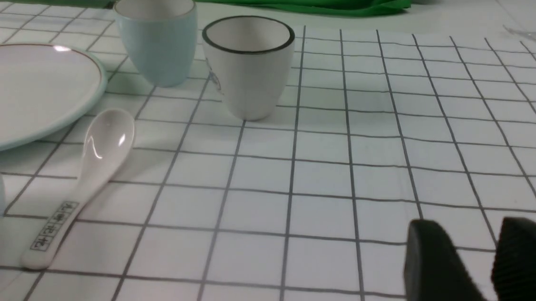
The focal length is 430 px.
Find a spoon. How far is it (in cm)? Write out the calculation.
Location: (111, 133)
Edges: (41, 268), (124, 110)
Apparent span = √((124 - 41)² + (268 - 110)²) = 178 px
Actual span ≈ 12.9 cm
Depth = focal length · actual span / apparent span = 430 · 12.9 / 178 = 31.2 cm
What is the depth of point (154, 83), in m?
0.429
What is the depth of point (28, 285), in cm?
25.0
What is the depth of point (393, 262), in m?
0.279
